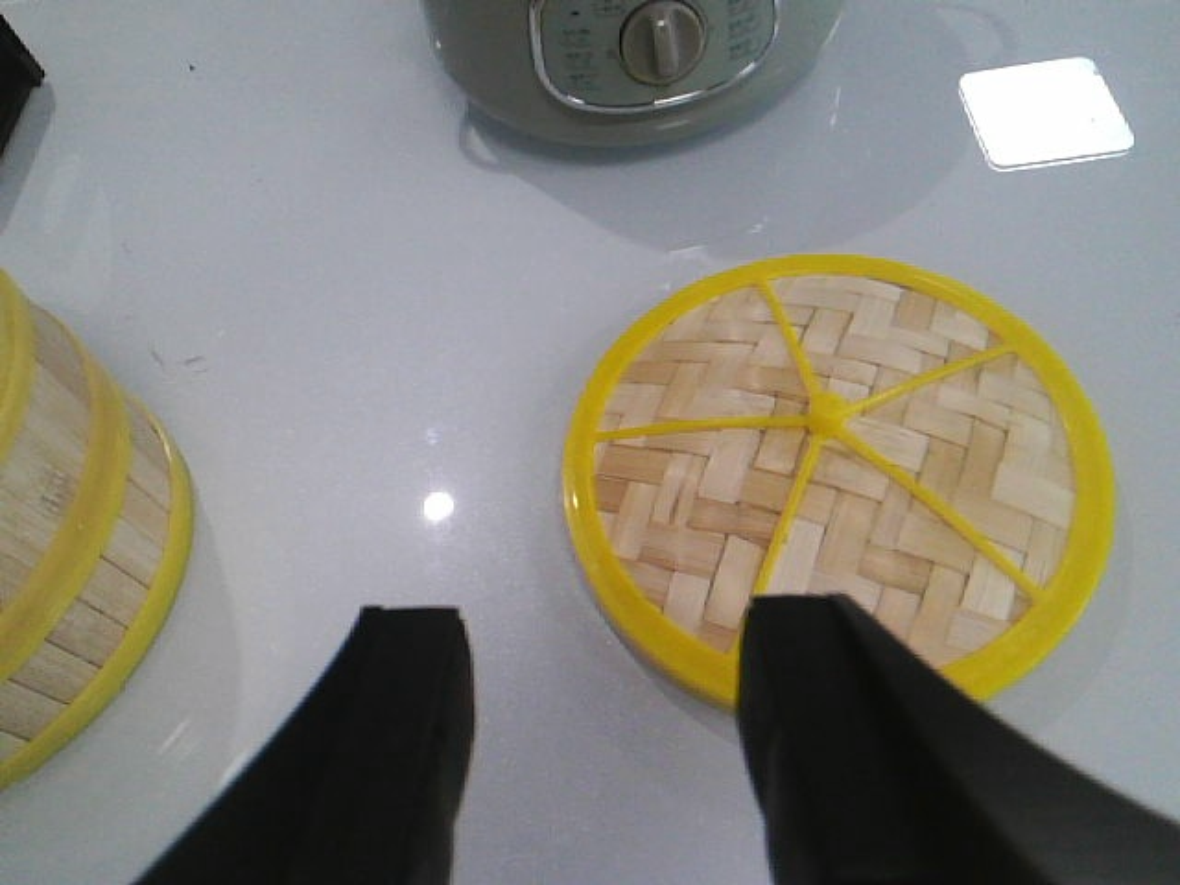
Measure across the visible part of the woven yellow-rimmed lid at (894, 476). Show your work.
Physical size: about 21.7 cm
Edge pixels: (564, 486), (1110, 470)
Size in the image = sqrt((1110 - 564)^2 + (486 - 470)^2) = 546 px
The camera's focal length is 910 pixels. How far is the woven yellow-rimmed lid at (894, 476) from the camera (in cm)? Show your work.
Distance = focal length * physical size / size in the image = 910 * 21.7 / 546 = 36.2 cm
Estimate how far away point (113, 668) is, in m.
0.378
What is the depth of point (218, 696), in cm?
38.0
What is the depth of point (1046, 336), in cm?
42.1
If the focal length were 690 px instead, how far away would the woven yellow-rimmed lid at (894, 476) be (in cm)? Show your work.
Distance = focal length * physical size / size in the image = 690 * 21.7 / 546 = 27.4 cm
